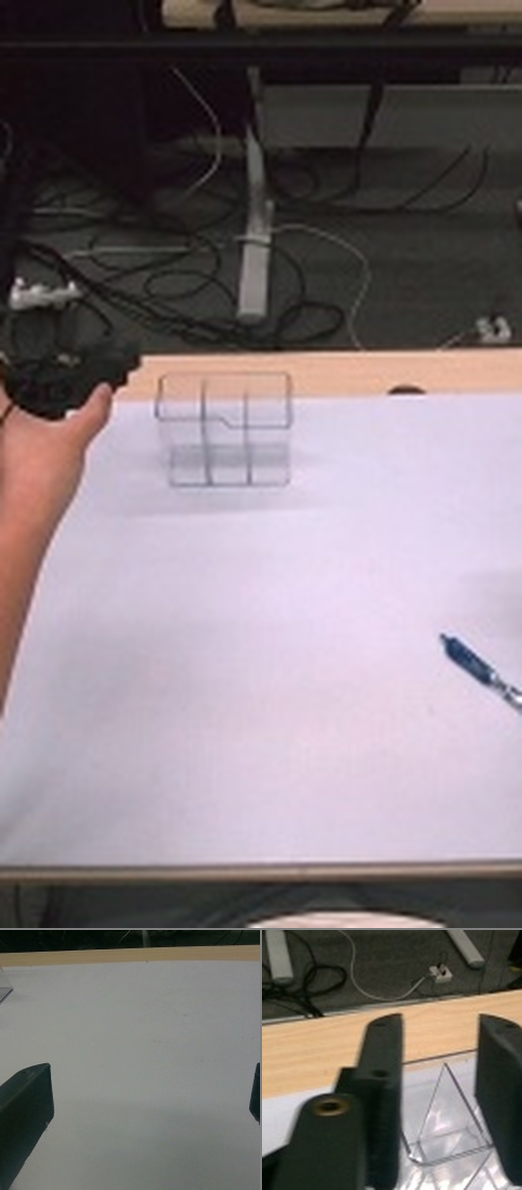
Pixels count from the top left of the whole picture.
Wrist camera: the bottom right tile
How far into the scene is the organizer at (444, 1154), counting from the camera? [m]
0.30
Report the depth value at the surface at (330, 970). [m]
1.43
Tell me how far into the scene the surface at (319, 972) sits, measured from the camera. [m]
1.42
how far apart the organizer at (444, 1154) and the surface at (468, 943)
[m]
1.43
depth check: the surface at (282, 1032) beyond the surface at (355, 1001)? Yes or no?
no
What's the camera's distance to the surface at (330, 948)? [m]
1.51
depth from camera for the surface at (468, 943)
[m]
1.59
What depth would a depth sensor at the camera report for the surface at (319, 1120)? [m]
0.07
